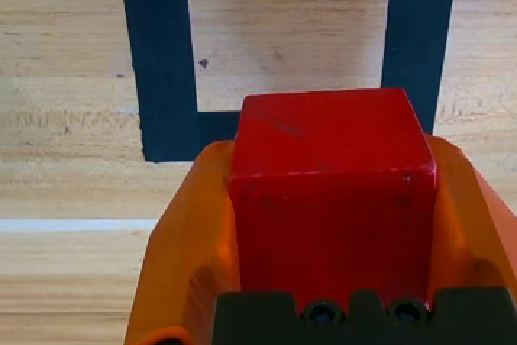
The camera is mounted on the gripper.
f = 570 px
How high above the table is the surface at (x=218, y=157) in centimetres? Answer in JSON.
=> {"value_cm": 6.7}
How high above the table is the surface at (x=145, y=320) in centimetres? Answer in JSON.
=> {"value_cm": 11.1}
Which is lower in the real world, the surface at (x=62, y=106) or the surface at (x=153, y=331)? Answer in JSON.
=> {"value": "surface at (x=62, y=106)"}
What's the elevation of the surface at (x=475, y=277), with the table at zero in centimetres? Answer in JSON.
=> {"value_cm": 10.3}
